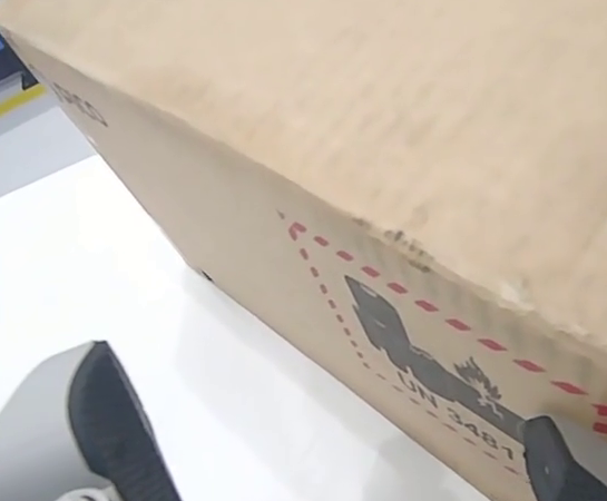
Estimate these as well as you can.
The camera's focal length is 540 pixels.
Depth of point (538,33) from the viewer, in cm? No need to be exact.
12 cm
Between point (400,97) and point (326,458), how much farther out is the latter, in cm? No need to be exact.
12 cm
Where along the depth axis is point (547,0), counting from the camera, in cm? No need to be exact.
12 cm
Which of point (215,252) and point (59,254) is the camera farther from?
point (59,254)
